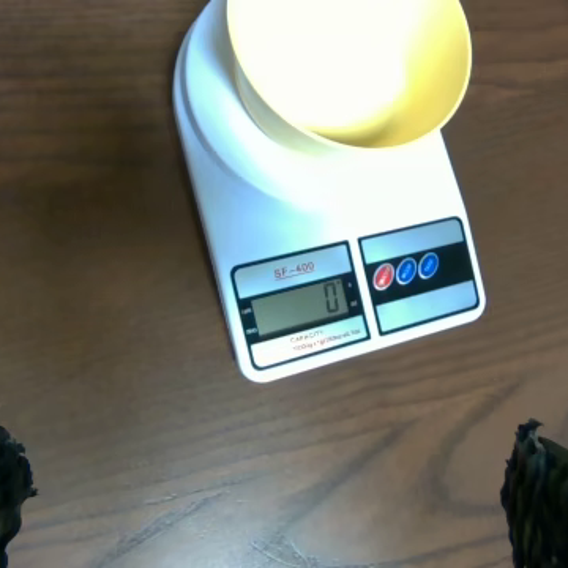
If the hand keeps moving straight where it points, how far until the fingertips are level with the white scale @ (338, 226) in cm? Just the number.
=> 19.4
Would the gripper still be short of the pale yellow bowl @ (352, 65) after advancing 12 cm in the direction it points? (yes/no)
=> Yes
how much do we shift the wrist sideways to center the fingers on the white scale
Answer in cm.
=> right by 3.7
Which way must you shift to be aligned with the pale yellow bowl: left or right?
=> right
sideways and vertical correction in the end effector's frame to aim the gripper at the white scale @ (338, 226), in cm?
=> right by 3.7; down by 2.2
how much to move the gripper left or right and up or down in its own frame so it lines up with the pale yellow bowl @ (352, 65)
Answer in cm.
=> right by 4.4; up by 5.7
